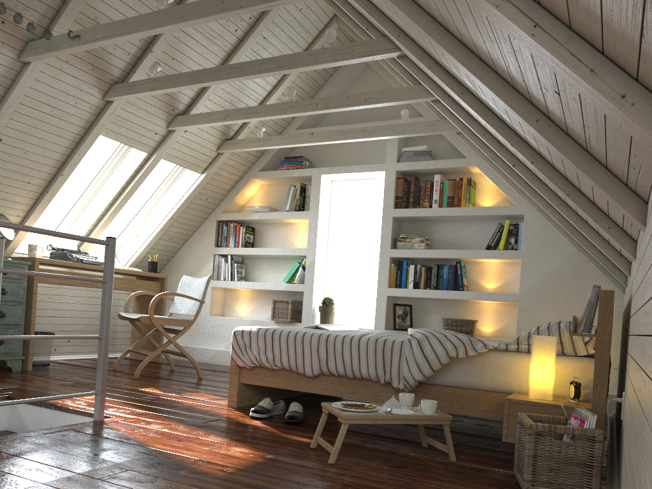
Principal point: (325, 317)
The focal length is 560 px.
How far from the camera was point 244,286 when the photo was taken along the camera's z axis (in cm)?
528

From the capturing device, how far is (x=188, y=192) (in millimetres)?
4995

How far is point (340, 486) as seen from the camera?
179 centimetres

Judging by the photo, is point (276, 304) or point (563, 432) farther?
point (276, 304)

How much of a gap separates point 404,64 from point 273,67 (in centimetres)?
76

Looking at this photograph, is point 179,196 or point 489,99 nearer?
point 489,99

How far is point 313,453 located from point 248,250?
3363mm

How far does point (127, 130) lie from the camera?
407 centimetres

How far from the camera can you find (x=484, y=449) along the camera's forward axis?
8.12 ft

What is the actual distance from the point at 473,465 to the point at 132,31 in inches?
102

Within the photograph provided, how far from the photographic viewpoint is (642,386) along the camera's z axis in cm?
96

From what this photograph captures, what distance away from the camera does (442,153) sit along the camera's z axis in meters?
4.66

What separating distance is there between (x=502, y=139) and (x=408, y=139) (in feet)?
9.47

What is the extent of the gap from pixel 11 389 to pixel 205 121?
7.40ft

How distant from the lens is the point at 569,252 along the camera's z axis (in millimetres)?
4004

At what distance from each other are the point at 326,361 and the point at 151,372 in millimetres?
2145

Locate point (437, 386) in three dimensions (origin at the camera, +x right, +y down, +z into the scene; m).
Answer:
(0.51, 0.32, 2.58)

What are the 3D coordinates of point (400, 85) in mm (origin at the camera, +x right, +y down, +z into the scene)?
(618, -1918, 4623)

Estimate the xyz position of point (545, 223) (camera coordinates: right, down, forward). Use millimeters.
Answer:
(1603, -686, 4081)

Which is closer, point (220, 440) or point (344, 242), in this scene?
point (220, 440)

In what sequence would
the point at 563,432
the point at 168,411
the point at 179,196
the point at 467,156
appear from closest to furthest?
the point at 563,432 < the point at 168,411 < the point at 467,156 < the point at 179,196

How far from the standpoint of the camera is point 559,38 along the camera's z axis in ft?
2.63

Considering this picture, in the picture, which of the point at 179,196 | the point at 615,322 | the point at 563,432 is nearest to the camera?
the point at 563,432
